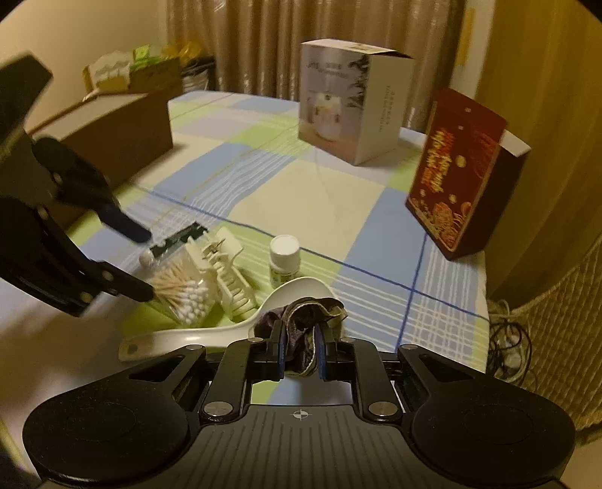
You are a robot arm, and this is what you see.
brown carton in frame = Yes
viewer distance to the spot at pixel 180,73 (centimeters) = 109.0
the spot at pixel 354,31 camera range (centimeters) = 100.9
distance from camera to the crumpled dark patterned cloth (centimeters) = 12.4
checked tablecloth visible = Yes
